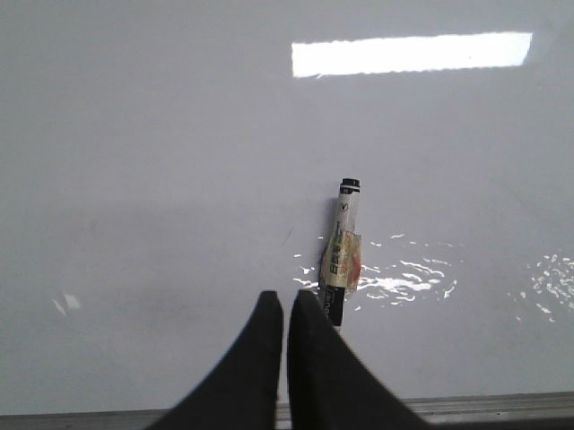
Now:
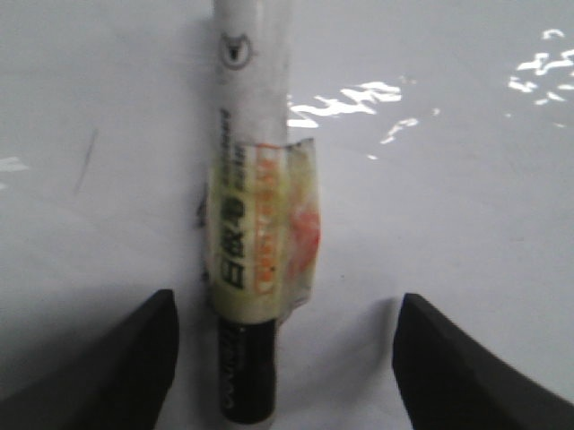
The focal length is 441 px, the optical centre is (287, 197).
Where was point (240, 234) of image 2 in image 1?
[338, 256]
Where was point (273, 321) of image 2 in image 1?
[344, 288]
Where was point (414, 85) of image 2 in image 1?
[395, 224]
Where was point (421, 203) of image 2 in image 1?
[397, 265]
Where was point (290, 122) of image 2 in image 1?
[355, 227]
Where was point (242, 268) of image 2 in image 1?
[337, 267]
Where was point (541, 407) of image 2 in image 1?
on the gripper
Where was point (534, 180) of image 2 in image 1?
[439, 263]
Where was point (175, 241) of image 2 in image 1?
[311, 265]
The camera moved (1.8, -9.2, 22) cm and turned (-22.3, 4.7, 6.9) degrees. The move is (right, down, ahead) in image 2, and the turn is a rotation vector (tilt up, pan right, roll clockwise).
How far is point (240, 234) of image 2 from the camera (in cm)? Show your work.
Match in image 1: (338, 256)
Lens distortion: small
Corrected for the turn = (338, 256) rotated by (22.3, -4.7, -6.9) degrees = (298, 77)
Parallax in y = 77 - 234 = -157 px
Pixels from centre = 77 - 197 = -120 px
Depth = (focal length * move down - pixels from centre * move ahead) / parallax = (441 * (-9.2) - (-120) * 22) / (-157) = (-4057.2 - (-2640)) / (-157) = -1417.2 / (-157) = 9.0 cm
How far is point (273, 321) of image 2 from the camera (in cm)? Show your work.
Match in image 1: (344, 288)
Lens distortion: small
Corrected for the turn = (344, 288) rotated by (22.3, -4.7, -6.9) degrees = (307, 109)
Parallax in y = 109 - 321 = -212 px
Pixels from centre = 109 - 197 = -88 px
Depth = (focal length * move down - pixels from centre * move ahead) / parallax = (441 * (-9.2) - (-88) * 22) / (-212) = (-4057.2 - (-1936)) / (-212) = -2121.2 / (-212) = 10.0 cm
